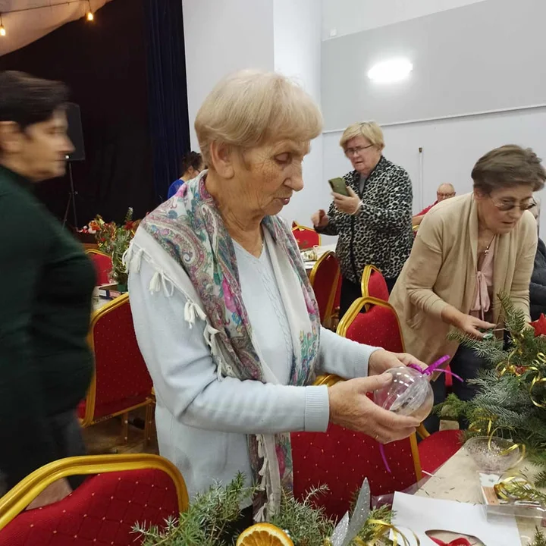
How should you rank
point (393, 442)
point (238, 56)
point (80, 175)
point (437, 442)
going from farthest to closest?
point (80, 175), point (238, 56), point (437, 442), point (393, 442)

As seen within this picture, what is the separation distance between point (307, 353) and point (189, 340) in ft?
1.01

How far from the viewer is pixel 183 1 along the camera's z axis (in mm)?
5875

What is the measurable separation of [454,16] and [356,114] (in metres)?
1.40

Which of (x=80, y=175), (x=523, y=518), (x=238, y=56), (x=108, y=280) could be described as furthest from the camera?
(x=80, y=175)

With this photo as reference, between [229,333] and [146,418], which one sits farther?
[146,418]

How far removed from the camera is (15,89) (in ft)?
3.97

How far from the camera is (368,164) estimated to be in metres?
2.87

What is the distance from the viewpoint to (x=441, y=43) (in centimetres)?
532

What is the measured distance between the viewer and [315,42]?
6062 mm

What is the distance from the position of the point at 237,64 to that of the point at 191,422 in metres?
5.25

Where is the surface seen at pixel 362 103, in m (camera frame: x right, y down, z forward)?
(1.04, -1.98, 5.95)

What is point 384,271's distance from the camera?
2.83m

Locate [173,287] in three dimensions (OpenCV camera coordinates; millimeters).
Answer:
(-184, 26, 940)

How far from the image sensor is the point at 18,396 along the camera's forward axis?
3.59 ft

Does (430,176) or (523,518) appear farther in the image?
(430,176)

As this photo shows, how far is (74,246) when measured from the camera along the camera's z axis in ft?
4.13

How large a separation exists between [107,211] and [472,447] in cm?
702

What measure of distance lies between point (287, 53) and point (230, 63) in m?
0.63

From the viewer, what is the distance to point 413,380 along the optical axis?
40.4 inches

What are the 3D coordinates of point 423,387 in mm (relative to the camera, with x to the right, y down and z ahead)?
(298, 228, 1010)

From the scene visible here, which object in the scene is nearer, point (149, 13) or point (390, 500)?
point (390, 500)

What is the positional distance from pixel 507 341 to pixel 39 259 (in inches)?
60.1
